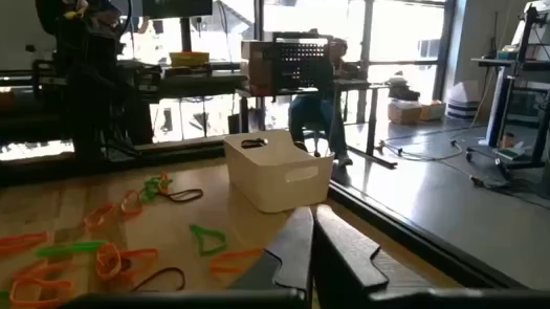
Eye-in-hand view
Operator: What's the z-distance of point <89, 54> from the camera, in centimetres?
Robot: 53.6 centimetres
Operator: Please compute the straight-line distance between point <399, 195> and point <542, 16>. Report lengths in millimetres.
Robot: 1892 millimetres
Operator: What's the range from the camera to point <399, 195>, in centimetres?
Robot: 261.8 centimetres
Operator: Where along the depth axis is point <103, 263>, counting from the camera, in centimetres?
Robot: 39.2 centimetres
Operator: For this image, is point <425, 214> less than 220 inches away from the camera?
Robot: yes
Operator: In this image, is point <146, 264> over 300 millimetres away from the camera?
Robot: yes
